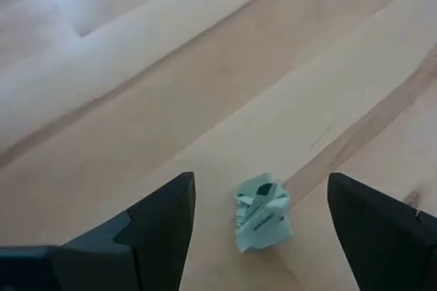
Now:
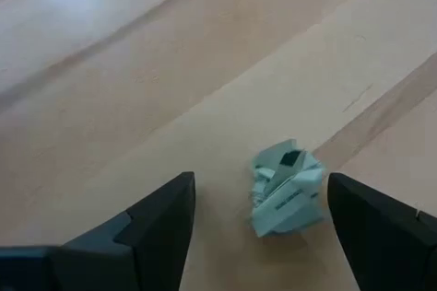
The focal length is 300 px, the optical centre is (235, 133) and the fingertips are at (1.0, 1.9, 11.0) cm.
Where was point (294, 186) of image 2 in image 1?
[268, 211]
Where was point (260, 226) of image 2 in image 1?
[242, 244]
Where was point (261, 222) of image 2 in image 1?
[242, 240]
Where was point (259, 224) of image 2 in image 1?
[241, 241]
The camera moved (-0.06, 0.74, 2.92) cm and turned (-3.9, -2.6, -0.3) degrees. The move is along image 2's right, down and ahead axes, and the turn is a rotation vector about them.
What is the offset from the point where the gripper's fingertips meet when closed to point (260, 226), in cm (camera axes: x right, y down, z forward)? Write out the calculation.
In image 1: (242, 244)
Lens distortion: small
Corrected for the turn = (242, 244) rotated by (3.9, 2.6, 0.3) degrees = (255, 222)
Disparity in x = 255 - 260 = -5 px, too small to triangulate
Depth by eye ≈ 10.5 cm
Right of the camera = (x - centre x) · depth / focal length = (260 - 235) · 10.5 / 300 = 0.9 cm
Down from the camera = (y - centre y) · depth / focal length = (226 - 133) · 10.5 / 300 = 3.3 cm
Offset = (right, down, depth) - fingertips = (0.9, 3.3, 10.5) - (1.0, 1.9, 11.0) = (-0.1, 1.4, -0.5) cm
Between the fingers? maybe
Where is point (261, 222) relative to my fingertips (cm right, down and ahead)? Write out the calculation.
In image 1: (242, 240)
Lens distortion: small
Corrected for the turn = (242, 240) rotated by (3.9, 2.6, 0.3) degrees = (255, 218)
Disparity in x = 255 - 261 = -6 px, too small to triangulate
Depth by eye ≈ 10.5 cm
Right of the camera = (x - centre x) · depth / focal length = (261 - 235) · 10.5 / 300 = 0.9 cm
Down from the camera = (y - centre y) · depth / focal length = (222 - 133) · 10.5 / 300 = 3.1 cm
Offset = (right, down, depth) - fingertips = (0.9, 3.1, 10.5) - (1.0, 1.9, 11.0) = (-0.1, 1.2, -0.5) cm
Between the fingers? yes
